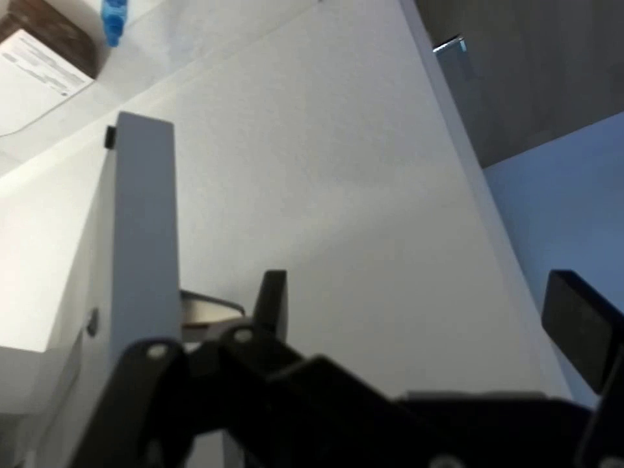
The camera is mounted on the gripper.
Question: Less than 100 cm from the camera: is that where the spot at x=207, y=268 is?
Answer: Yes.

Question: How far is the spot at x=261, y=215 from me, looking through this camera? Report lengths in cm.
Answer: 48.5 cm.

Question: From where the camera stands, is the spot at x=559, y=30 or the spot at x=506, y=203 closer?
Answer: The spot at x=559, y=30.

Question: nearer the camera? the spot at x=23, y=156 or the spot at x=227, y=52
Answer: The spot at x=227, y=52.

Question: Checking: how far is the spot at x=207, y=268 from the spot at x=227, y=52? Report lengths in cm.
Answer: 27.7 cm.

